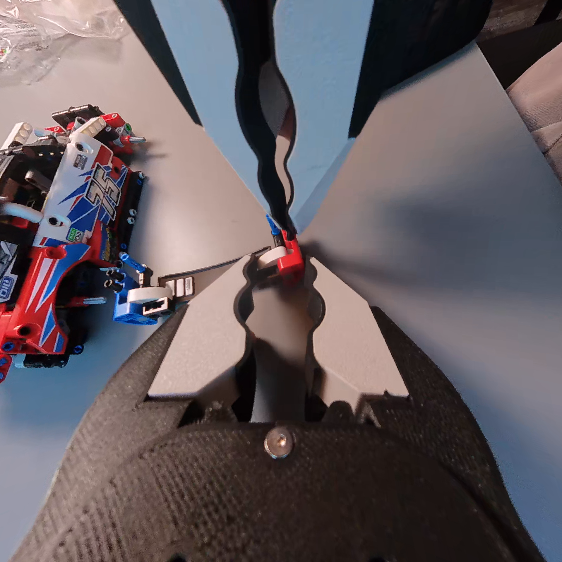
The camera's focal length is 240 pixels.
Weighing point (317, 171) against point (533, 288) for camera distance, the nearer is point (317, 171).
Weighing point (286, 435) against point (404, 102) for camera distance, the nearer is point (286, 435).
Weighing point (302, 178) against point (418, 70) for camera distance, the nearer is point (302, 178).
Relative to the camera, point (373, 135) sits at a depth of 18.4cm.
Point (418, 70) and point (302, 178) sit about 18.9cm from each other.
